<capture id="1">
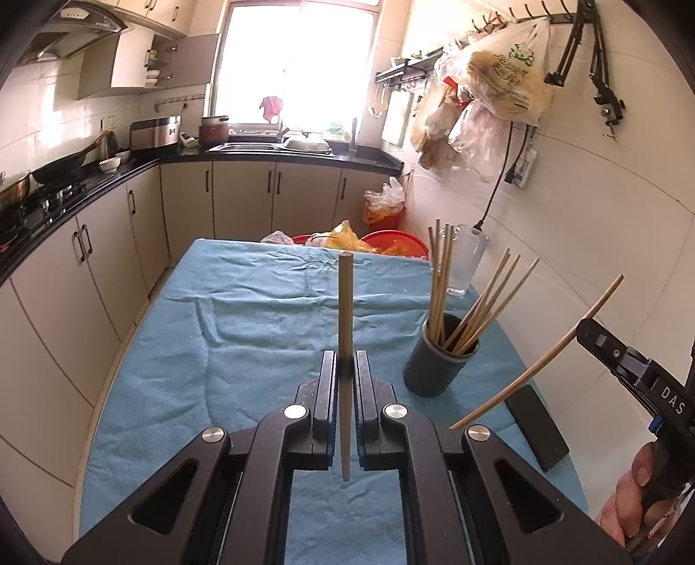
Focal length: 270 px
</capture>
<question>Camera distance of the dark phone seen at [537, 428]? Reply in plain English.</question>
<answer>Maybe 30.7 cm.</answer>
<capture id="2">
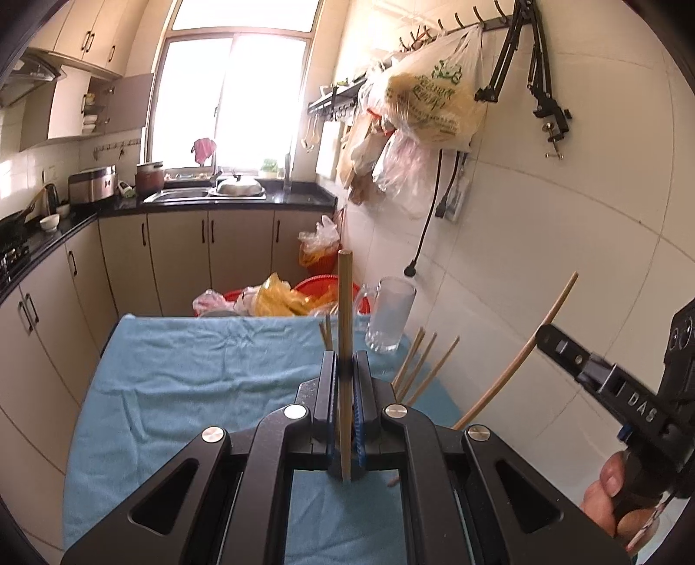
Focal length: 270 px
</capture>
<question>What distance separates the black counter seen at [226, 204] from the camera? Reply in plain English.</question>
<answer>About 126.0 cm from the camera.</answer>
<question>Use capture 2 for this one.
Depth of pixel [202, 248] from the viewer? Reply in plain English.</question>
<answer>132.1 cm or so.</answer>
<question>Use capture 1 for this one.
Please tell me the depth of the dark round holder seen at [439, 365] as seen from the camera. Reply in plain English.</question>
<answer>Looks like 31.4 cm.</answer>
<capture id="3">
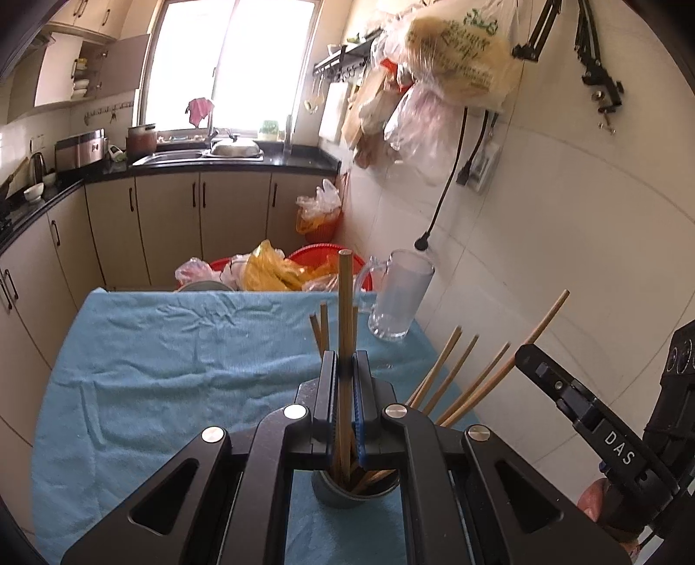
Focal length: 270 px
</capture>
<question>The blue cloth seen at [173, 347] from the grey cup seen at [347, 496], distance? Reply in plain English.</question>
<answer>About 33.5 cm, straight-line.</answer>
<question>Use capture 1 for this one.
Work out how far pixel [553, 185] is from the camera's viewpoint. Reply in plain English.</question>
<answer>Pixel [553, 185] sits about 46.4 cm away.</answer>
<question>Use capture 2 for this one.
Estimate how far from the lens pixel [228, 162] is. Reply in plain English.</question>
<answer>It's 165.1 cm away.</answer>
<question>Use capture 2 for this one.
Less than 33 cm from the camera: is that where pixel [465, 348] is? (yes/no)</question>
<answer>No.</answer>
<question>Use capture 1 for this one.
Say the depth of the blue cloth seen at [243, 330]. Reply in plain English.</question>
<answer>Looks like 39.1 cm.</answer>
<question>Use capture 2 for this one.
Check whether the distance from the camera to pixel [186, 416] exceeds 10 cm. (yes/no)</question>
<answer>Yes.</answer>
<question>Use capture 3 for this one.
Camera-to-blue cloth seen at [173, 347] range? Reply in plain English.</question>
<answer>Around 35.2 cm.</answer>
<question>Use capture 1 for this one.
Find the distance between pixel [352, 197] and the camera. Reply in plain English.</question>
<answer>Pixel [352, 197] sits about 148.4 cm away.</answer>
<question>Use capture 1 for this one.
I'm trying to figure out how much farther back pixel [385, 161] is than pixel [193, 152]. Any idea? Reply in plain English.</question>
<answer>28.5 cm.</answer>
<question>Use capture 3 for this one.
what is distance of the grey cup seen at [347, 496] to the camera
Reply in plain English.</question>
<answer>17.8 cm.</answer>
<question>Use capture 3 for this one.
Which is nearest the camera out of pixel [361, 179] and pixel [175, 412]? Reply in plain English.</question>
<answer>I'd say pixel [175, 412].</answer>
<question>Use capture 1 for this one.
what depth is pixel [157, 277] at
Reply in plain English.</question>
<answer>Roughly 138.0 cm.</answer>
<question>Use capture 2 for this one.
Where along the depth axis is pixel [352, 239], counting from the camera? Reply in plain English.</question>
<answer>123.7 cm.</answer>
